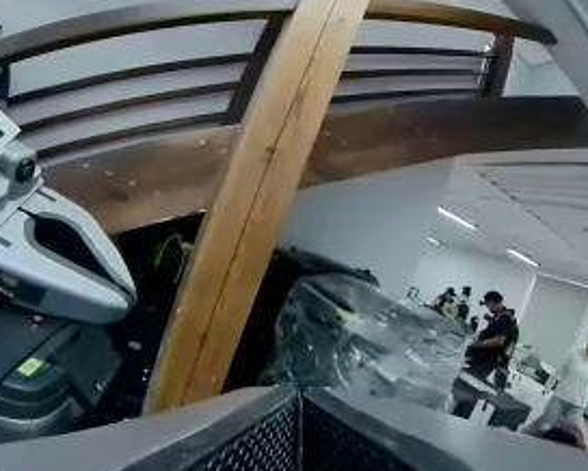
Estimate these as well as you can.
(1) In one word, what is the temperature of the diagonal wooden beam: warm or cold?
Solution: Unknown
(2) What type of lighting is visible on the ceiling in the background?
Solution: Bright white strip lights
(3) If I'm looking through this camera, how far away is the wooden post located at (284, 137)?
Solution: It's roughly 666 mm from the lens.
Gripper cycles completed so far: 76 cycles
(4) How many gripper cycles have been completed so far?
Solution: A total of 76 cycles have been completed so far.
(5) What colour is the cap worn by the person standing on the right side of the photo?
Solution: Black
